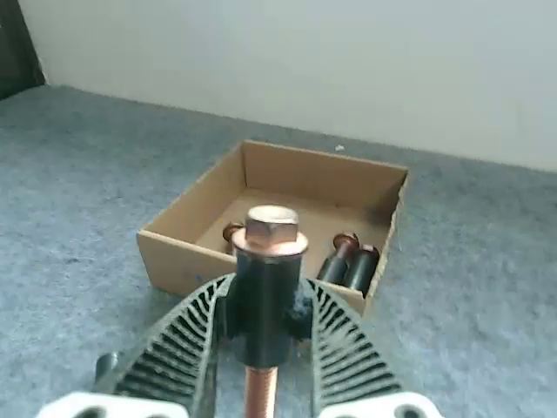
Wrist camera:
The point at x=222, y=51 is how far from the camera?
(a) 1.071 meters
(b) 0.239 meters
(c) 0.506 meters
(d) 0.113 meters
c
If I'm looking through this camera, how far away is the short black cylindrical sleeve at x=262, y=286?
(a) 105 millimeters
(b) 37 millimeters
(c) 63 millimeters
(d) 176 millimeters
a
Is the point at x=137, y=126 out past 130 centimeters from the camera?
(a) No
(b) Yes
a
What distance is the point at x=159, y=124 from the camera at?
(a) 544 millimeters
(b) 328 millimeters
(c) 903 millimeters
a
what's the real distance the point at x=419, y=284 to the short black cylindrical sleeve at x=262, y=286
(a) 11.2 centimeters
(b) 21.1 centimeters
b
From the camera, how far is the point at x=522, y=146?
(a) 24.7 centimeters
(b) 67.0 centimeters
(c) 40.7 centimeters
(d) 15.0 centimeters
c
